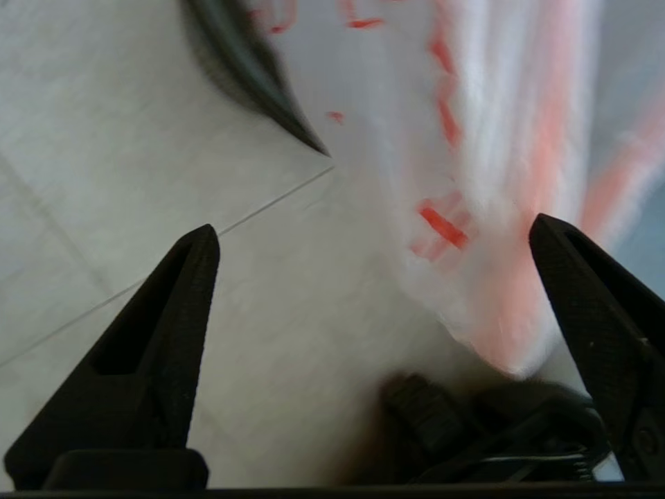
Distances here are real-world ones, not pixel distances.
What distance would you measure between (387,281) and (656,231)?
490mm

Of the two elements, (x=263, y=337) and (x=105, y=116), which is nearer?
(x=105, y=116)

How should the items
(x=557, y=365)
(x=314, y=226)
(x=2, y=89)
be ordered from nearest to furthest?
(x=2, y=89) < (x=314, y=226) < (x=557, y=365)

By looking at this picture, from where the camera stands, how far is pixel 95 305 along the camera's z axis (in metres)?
0.44

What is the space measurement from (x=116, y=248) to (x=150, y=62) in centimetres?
17.5

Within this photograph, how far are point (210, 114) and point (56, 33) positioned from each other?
0.445 feet

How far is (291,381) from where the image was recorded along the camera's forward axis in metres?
0.55

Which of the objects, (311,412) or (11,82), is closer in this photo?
(11,82)

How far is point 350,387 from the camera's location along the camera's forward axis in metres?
0.58

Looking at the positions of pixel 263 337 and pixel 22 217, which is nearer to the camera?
pixel 22 217

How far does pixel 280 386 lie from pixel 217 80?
0.35 metres

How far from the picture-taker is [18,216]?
397 millimetres

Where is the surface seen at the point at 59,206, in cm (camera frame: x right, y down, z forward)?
(-24.6, -3.9, 40.8)

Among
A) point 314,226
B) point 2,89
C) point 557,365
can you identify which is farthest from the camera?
point 557,365

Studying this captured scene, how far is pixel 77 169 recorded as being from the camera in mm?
405

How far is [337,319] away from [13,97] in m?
0.39

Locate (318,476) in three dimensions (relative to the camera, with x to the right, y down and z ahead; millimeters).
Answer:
(-19, 304, 598)

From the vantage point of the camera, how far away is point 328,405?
1.897 ft

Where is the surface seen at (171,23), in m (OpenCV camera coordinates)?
(-0.145, -0.203, 0.407)

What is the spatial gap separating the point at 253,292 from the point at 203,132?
17.8cm

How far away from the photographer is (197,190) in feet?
1.48

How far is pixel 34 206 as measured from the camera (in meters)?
0.40

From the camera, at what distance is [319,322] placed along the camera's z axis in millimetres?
544
